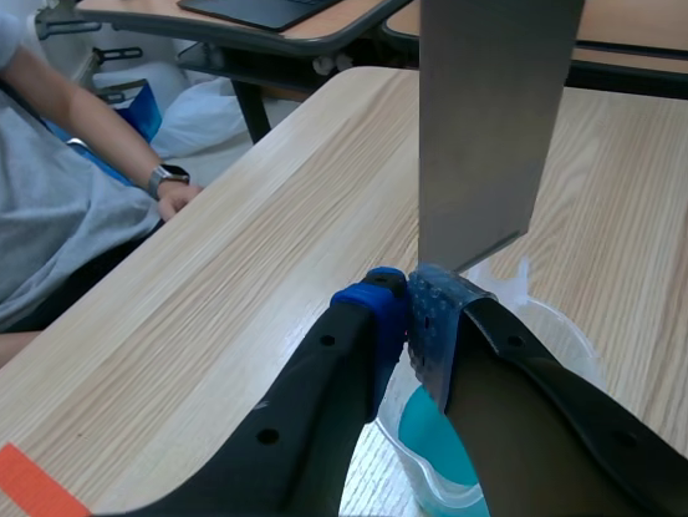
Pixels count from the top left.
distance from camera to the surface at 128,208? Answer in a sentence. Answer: The surface at 128,208 is at a depth of 70.2 centimeters.
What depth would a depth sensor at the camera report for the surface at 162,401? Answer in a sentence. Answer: The camera is separated from the surface at 162,401 by 31.9 centimeters.
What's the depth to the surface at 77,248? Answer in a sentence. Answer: The surface at 77,248 lies at roughly 61.3 centimeters from the camera.
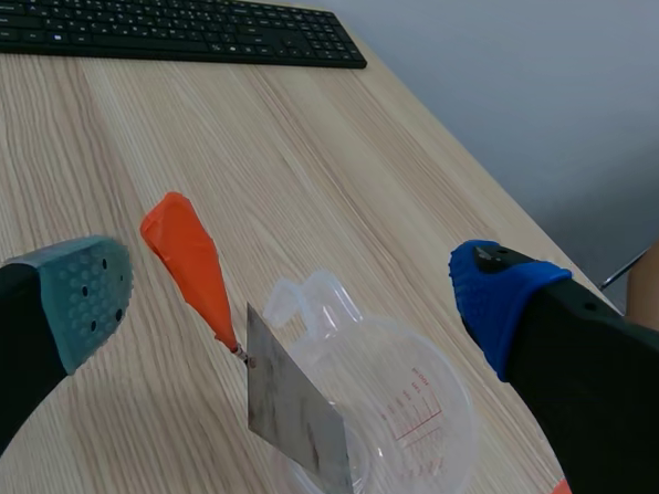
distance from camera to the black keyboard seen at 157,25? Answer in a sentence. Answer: The black keyboard seen at 157,25 is at a depth of 44.8 centimeters.
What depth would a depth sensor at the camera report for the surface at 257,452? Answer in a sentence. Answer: The camera is separated from the surface at 257,452 by 24.2 centimeters.
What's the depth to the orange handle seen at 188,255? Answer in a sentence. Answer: The orange handle seen at 188,255 lies at roughly 10.3 centimeters from the camera.
